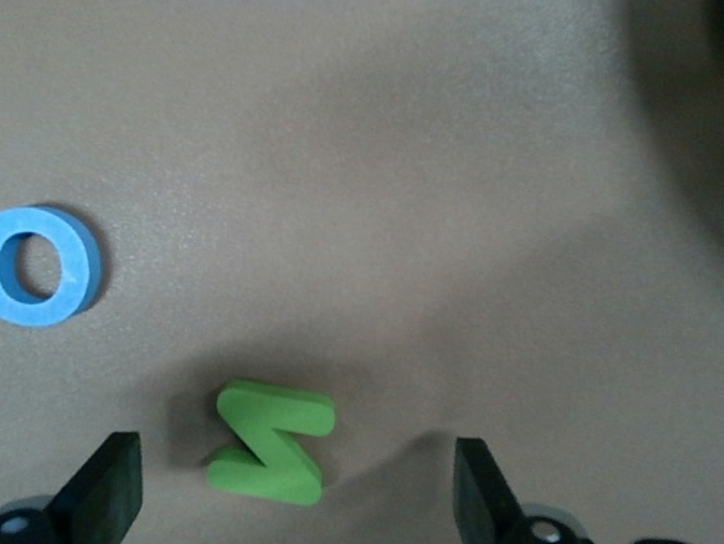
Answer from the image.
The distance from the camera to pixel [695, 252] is 152 mm.
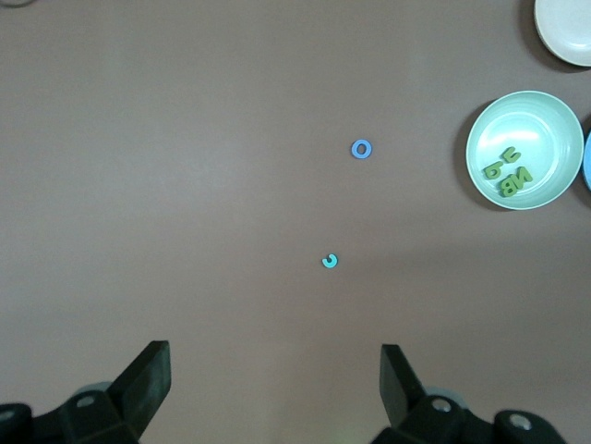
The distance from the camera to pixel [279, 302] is 659 mm.
